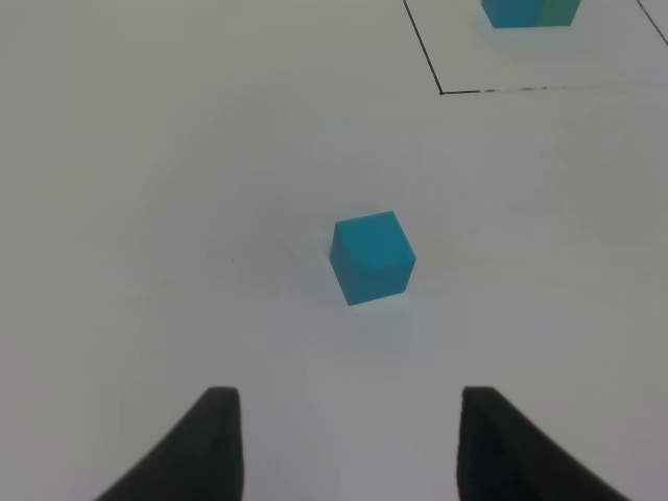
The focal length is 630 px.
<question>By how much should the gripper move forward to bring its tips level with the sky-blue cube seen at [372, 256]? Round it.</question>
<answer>Around 25 centimetres</answer>
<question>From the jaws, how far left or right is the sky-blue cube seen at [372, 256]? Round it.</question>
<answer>2 centimetres to the right</answer>
